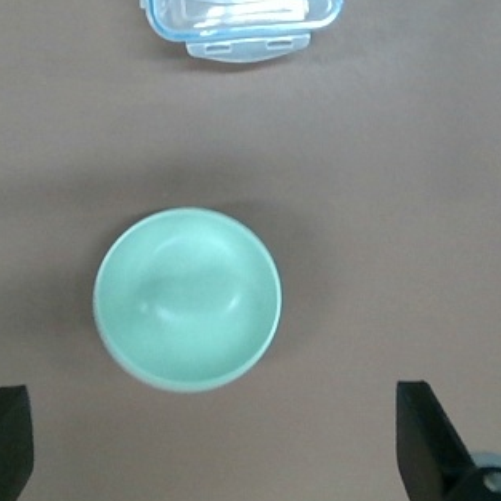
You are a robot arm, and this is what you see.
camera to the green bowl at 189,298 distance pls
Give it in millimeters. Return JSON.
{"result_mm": 479}
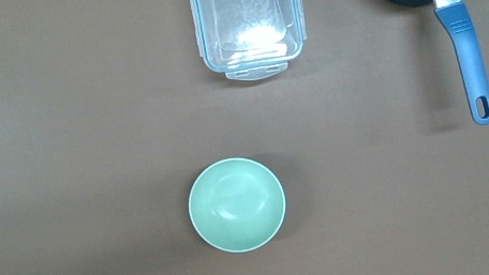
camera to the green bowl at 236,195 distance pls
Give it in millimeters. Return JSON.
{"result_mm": 606}
